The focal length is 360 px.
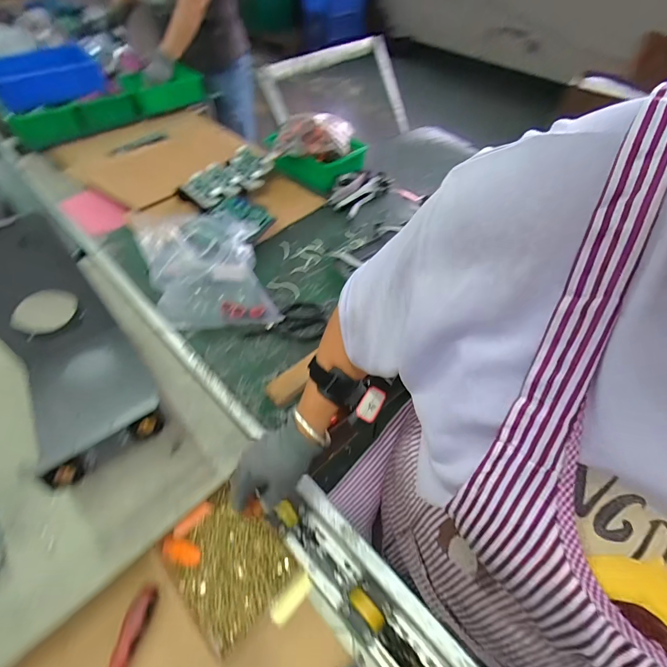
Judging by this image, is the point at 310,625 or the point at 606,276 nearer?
the point at 606,276

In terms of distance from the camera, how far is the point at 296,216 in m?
0.908

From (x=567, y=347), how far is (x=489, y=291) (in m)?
0.045

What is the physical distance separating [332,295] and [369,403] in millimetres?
339

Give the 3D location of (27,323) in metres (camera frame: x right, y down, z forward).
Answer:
(-0.491, -0.016, 0.582)

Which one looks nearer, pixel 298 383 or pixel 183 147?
pixel 298 383

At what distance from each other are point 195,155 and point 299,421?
1090 millimetres

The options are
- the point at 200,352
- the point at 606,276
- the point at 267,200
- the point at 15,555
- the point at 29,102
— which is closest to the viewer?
the point at 606,276

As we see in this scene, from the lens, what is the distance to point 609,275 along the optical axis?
154 millimetres

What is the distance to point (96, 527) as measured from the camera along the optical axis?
0.459 meters

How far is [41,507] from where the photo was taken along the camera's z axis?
0.475 meters

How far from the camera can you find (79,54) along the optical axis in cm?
115.1

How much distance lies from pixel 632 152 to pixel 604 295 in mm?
60

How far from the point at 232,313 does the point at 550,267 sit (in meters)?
0.573

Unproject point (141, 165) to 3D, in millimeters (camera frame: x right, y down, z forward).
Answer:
(-624, -546, 1178)

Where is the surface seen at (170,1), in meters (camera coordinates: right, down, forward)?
(-0.560, -1.135, 1.242)

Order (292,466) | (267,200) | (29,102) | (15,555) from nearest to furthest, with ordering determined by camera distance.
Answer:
(292,466) → (15,555) → (267,200) → (29,102)

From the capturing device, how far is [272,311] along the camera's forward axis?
65.5 cm

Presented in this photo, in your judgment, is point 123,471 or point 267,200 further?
point 267,200

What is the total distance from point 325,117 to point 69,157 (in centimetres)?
79.7

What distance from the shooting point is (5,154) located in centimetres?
103.0

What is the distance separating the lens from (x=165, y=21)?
134.0 centimetres

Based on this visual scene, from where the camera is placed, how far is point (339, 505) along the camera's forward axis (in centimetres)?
54.5
